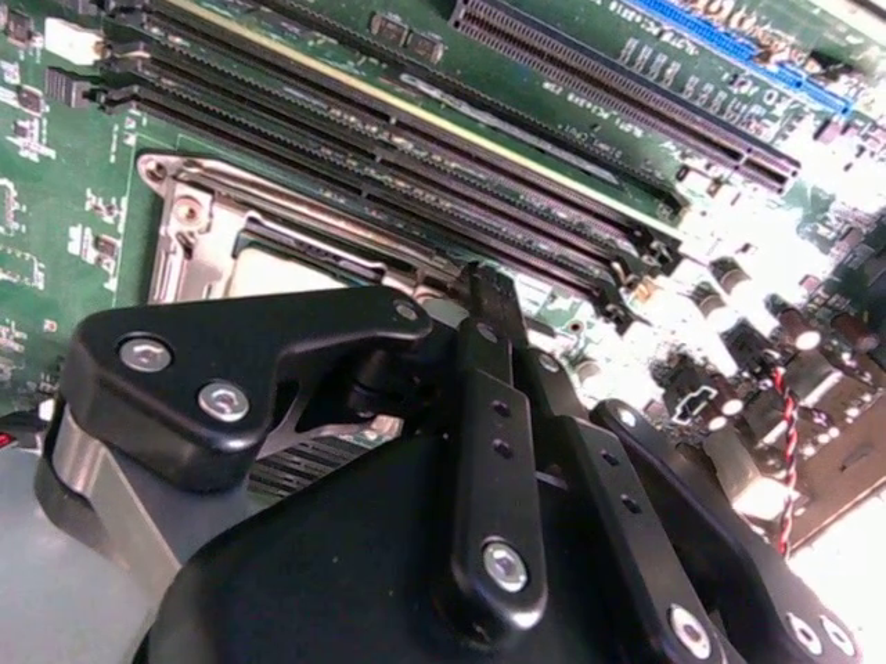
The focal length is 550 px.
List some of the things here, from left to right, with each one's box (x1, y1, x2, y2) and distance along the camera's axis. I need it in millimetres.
green motherboard: [0, 0, 886, 412]; 139 mm
red black twisted wire: [772, 368, 800, 557]; 147 mm

